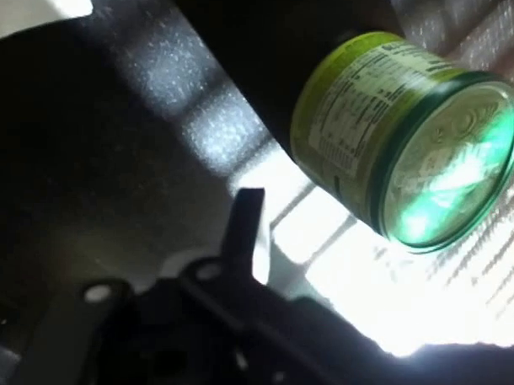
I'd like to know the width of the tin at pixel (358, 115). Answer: 4.1 inches.
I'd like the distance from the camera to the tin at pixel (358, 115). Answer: 10.1 inches.
